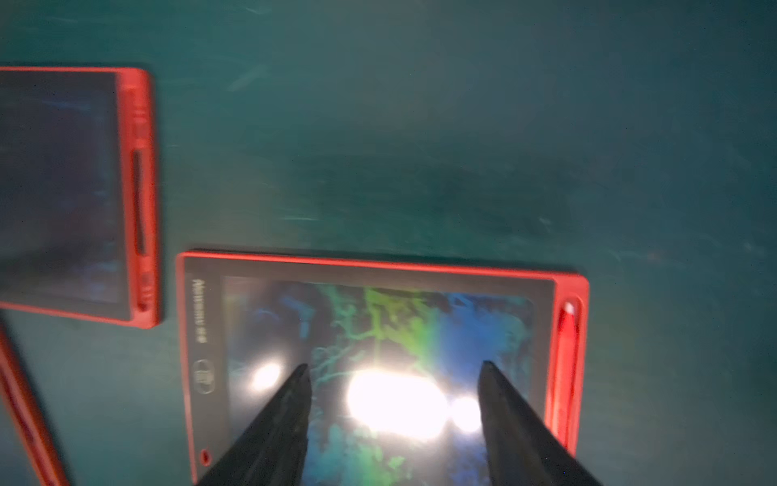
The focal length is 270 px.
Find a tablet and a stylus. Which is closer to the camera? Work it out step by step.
Tablet: pixel (201, 329), depth ≈ 16.8 cm
Stylus: pixel (567, 369), depth ≈ 14.0 cm
Compare the depths: 14.0 < 16.8
Closer to the camera: stylus
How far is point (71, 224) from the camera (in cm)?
17.2
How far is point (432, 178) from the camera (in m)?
0.141
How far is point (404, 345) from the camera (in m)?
0.151
